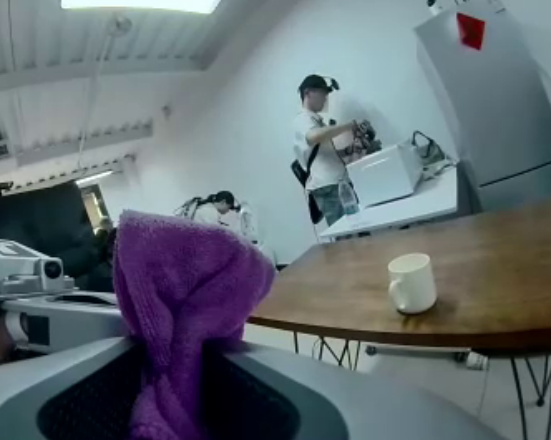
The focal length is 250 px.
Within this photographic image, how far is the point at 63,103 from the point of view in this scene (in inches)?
86.16

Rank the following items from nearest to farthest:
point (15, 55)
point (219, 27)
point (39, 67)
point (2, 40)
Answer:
point (2, 40) → point (15, 55) → point (39, 67) → point (219, 27)

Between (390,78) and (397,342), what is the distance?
2175 millimetres

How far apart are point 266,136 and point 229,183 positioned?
35.49 inches

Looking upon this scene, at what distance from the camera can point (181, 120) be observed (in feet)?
12.001

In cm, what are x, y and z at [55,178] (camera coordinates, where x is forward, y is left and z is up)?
(347.2, 408.1, 84.3)

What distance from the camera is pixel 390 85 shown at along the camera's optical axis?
2.026 meters

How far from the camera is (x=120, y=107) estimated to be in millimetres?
3056

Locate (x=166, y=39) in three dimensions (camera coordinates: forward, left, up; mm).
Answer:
(2281, 1060, 2083)

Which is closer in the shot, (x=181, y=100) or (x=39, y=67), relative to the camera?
(x=39, y=67)

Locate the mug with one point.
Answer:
[412, 281]

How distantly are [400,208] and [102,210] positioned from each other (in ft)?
15.787

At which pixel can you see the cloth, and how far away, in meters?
(171, 347), 0.085 meters

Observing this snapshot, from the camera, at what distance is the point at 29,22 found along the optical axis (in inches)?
39.75

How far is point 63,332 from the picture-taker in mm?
107

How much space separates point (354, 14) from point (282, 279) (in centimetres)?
230.9

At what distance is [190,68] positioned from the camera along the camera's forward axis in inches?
113.21

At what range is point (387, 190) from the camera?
4.789 ft

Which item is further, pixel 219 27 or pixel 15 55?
pixel 219 27
